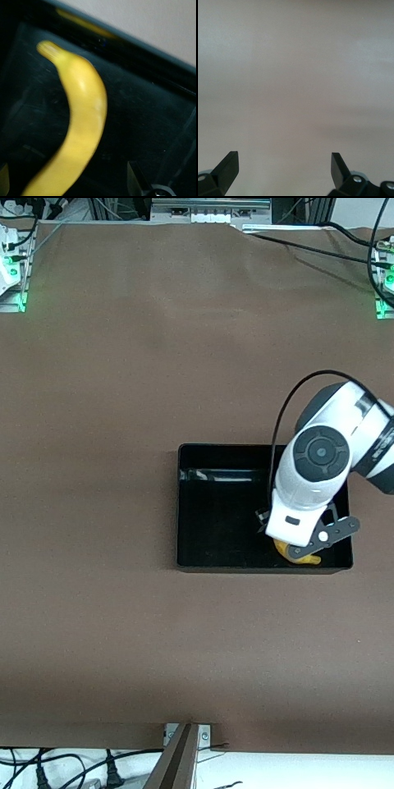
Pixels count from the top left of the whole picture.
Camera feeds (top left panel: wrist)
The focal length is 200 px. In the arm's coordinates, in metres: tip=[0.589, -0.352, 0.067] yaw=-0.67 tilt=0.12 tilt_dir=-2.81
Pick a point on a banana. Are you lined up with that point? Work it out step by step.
Banana: pixel (77, 119)
Going straight down, the gripper lands at: (74, 144)
Gap right in the image ≈ 0.004 m
Gap up in the image ≈ 0.025 m
Image right, in the arm's axes = (cos(yaw), sin(yaw)) = (cos(-0.67), sin(-0.67)) = (0.784, -0.621)
Image up, in the arm's axes = (-sin(yaw), cos(yaw)) = (0.621, 0.784)
Move = gap right × image right + gap up × image up = 0.004 × (0.784, -0.621) + 0.025 × (0.621, 0.784) = (0.019, 0.017) m
Target = tip + move = (0.589, -0.352) + (0.019, 0.017) = (0.608, -0.335) m
Distance to move = √(0.019² + 0.017²) = 0.025 m
Lined up (within 0.02 m)? 0.025 ≥ 0.02, so no
